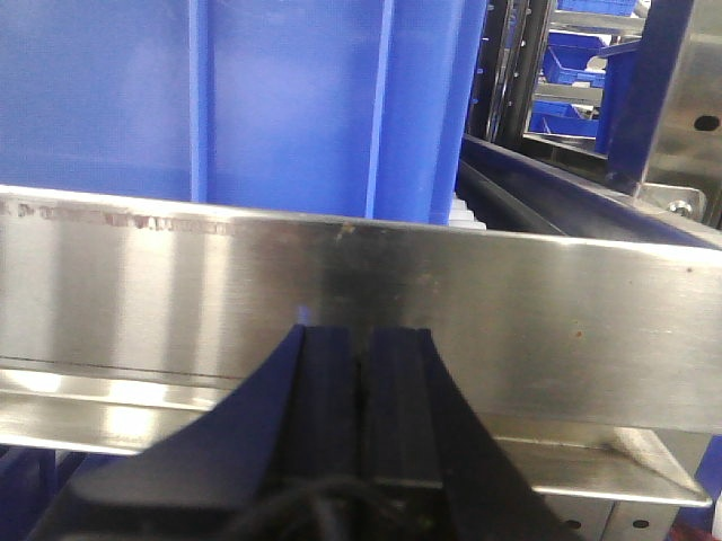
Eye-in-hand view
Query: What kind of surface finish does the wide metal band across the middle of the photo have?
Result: Shiny, brushed-looking metal with scuffs
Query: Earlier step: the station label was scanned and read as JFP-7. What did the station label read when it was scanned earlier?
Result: The station label read JFP-7.
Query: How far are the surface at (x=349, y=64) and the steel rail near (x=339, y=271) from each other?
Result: 7.6 centimeters
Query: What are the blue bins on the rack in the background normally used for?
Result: They are normally used for storing and sorting items.
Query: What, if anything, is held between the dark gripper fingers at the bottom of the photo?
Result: Nothing visible
